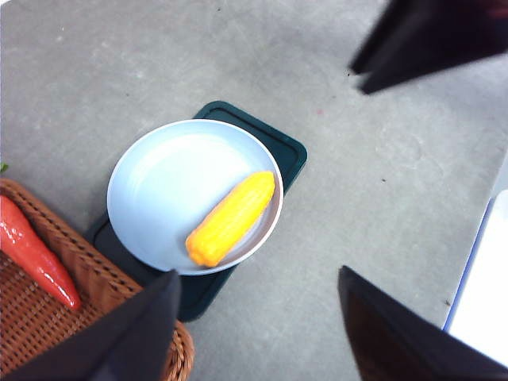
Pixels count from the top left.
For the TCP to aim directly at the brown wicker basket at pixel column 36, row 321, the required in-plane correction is 8.9 inches to the left and 7.1 inches down.
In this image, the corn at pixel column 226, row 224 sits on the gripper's left.
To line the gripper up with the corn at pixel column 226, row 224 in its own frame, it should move 1.5 inches to the left and 4.0 inches down.
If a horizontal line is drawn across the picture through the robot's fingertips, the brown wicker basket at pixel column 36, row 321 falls below it.
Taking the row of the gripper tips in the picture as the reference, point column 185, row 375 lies below it.
